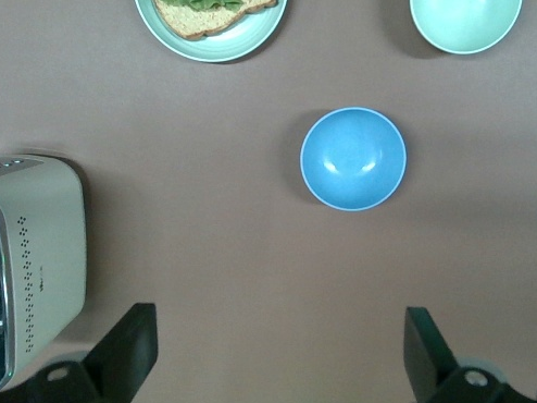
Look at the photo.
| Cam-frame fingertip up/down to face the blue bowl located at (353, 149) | up |
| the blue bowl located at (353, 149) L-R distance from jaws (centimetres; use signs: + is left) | -7.2 |
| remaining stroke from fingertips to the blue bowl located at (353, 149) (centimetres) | 41.8 |
